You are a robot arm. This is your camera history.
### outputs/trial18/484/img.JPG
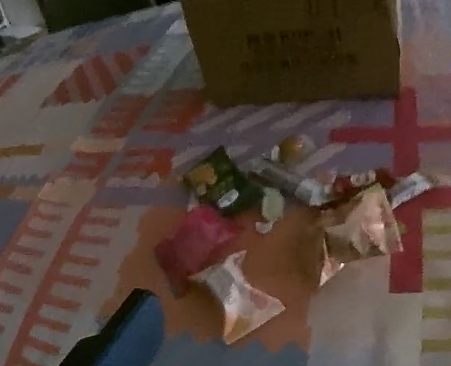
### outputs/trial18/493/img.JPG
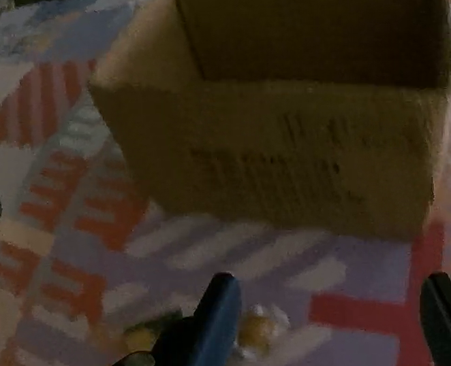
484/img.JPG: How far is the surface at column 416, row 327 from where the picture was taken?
25.4cm.
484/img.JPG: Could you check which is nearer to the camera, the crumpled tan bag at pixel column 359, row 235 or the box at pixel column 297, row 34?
The crumpled tan bag.
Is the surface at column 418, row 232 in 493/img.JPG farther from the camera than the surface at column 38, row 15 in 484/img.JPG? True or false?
False.
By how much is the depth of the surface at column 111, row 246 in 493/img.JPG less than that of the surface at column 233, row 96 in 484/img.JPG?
12.8cm.
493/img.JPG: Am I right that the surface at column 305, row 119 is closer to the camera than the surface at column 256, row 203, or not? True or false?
True.
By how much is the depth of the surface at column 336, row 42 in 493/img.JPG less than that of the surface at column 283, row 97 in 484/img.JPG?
14.6cm.
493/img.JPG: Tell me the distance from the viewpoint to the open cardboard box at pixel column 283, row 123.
23.2cm.
